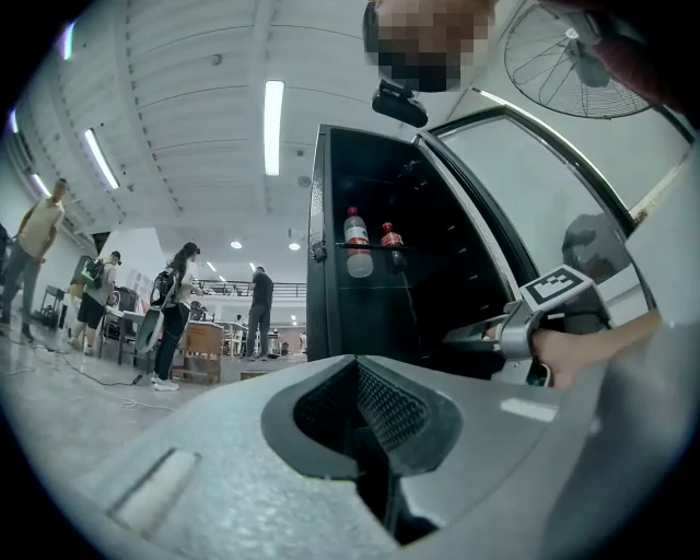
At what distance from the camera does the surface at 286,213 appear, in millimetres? 2989 millimetres
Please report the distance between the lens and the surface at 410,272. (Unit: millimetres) 528 millimetres
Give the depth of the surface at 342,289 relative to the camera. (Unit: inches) 18.9 inches
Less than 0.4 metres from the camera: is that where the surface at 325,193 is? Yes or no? Yes
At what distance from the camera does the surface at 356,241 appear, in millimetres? 413 millimetres
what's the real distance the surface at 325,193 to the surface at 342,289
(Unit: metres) 0.291 metres
